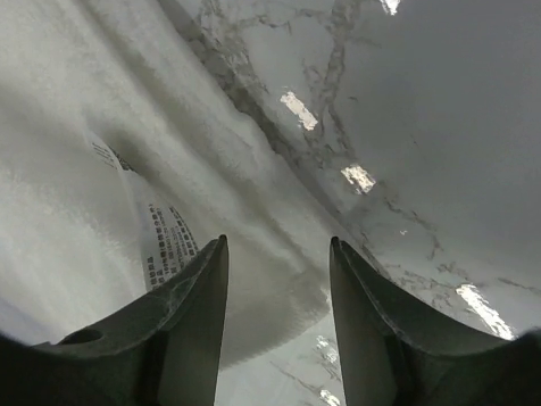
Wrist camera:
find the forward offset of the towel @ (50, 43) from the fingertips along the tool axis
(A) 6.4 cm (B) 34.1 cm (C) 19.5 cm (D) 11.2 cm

A

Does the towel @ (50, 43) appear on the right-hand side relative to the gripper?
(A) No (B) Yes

A

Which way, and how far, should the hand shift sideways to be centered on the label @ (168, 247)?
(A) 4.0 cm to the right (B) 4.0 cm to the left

B

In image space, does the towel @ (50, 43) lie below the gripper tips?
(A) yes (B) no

B

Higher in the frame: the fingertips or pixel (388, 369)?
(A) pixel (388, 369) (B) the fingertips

B

